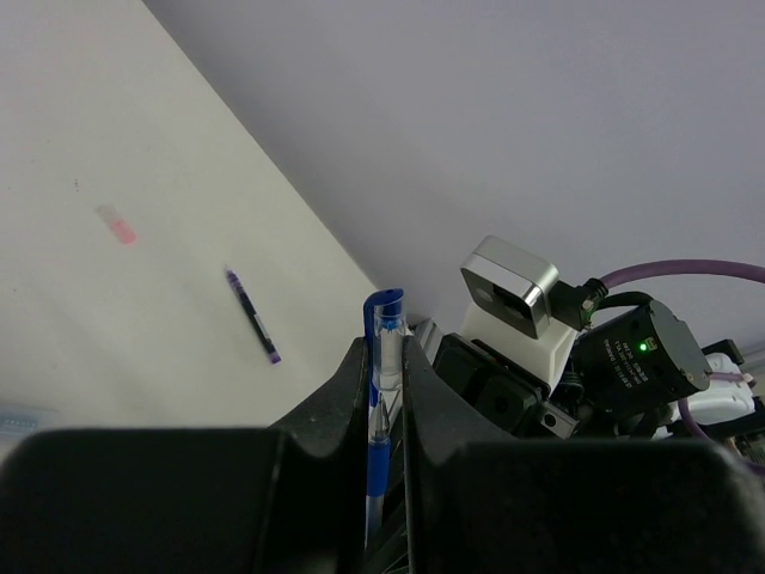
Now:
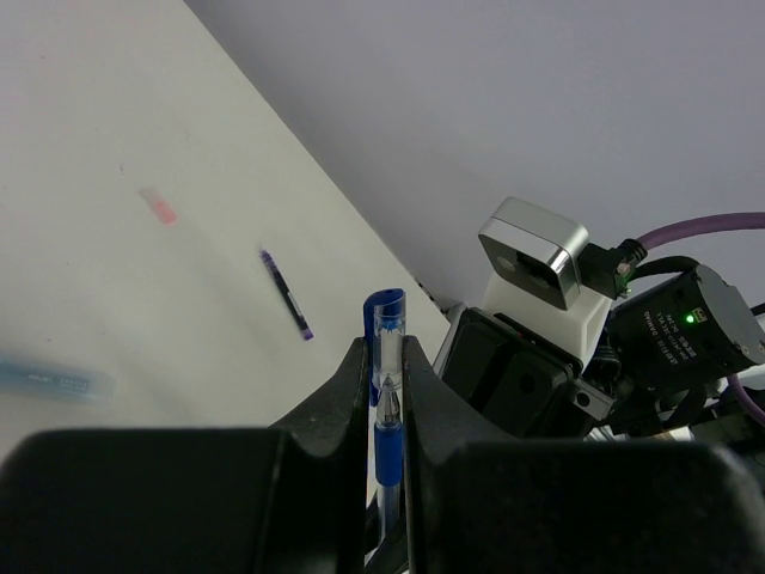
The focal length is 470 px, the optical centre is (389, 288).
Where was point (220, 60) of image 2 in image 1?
[184, 68]
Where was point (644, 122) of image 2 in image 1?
[608, 148]
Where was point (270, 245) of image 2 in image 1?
[236, 266]
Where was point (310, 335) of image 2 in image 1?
[277, 358]
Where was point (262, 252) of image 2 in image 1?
[228, 273]
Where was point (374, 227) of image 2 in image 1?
[342, 242]
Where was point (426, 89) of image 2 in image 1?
[396, 106]
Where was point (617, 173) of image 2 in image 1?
[582, 196]
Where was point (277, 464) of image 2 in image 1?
on the gripper
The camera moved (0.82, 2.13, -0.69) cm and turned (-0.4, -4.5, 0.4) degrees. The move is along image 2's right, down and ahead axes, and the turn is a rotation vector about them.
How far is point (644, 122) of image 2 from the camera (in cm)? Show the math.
Match in image 1: (608, 148)
Lens distortion: small
With the camera's turn undone = (608, 148) rotated by (0.4, 4.5, -0.4) degrees = (654, 137)
Parallax in y = 137 − 122 = 15 px
Pixels from centre = 137 − 288 = -151 px
Depth = (focal length × move down − pixels from centre × move ahead) / parallax = (470 × 2.13 − (-151) × (-0.69)) / 15 = (1001.1 − 104.19) / 15 = 896.91 / 15 = 59.8 cm
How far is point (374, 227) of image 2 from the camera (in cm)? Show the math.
Match in image 1: (342, 242)
Lens distortion: small
With the camera's turn undone = (342, 242) rotated by (0.4, 4.5, -0.4) degrees = (379, 239)
Parallax in y = 239 − 227 = 12 px
Pixels from centre = 239 − 288 = -49 px
Depth = (focal length × move down − pixels from centre × move ahead) / parallax = (470 × 2.13 − (-49) × (-0.69)) / 12 = (1001.1 − 33.81) / 12 = 967.29 / 12 = 80.6 cm
